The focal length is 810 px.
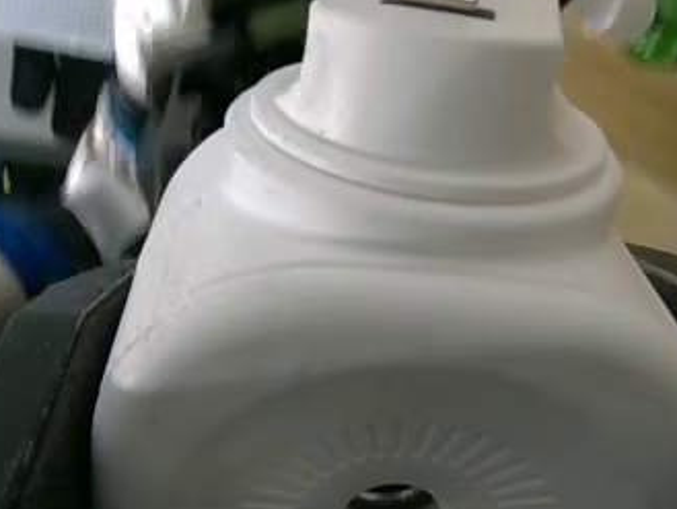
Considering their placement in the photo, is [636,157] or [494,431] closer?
[494,431]

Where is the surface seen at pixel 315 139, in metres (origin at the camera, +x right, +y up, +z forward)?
(-0.002, 0.010, 0.068)

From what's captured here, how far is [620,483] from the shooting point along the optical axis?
7.2 centimetres

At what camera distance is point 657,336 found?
6.7 centimetres

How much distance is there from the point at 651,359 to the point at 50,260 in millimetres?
335

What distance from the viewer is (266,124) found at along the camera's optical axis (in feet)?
0.234

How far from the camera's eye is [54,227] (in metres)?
0.369

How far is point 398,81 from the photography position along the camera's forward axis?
0.064 meters

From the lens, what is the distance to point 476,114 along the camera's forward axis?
0.064m

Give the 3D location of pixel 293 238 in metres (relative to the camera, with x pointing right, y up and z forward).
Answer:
(-0.004, 0.001, 0.068)

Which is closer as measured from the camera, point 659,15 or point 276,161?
point 276,161

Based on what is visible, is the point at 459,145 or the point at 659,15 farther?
the point at 659,15

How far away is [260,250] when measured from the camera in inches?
2.65

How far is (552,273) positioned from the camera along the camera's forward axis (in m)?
0.068

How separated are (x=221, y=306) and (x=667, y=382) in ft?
0.120

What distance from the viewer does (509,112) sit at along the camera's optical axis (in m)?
0.065

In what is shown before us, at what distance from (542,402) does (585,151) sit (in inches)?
0.88

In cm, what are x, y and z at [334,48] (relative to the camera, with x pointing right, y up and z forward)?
(0.0, 1.7, 6.7)

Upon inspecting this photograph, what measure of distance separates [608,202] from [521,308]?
0.049ft
